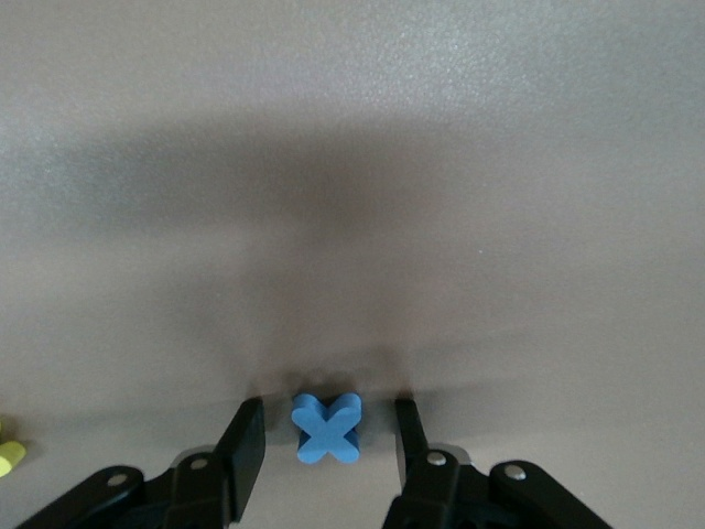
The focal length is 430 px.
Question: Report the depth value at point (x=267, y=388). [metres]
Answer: Approximately 0.151m

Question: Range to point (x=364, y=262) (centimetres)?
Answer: Approximately 13.6cm

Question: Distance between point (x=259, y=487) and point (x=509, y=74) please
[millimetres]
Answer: Approximately 168mm

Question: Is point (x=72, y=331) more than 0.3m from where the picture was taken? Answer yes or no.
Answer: No

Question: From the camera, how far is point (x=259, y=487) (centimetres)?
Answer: Approximately 16.5cm

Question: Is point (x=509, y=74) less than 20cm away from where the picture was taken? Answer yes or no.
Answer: Yes

